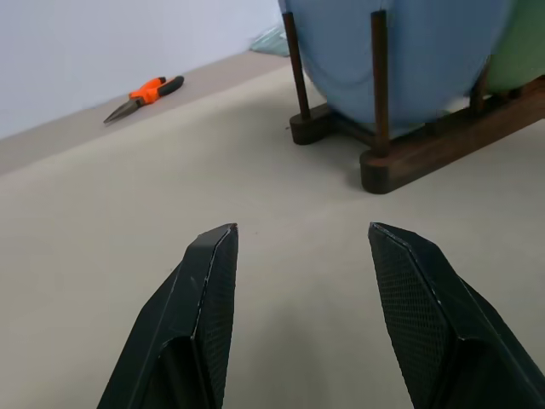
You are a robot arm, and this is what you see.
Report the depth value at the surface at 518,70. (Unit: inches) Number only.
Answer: 8
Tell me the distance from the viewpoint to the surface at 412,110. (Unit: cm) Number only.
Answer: 19
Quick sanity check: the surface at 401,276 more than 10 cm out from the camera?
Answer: No.
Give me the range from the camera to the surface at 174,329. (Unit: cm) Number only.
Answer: 6
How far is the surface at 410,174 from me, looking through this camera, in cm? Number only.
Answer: 20
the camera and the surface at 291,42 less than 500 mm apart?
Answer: Yes.
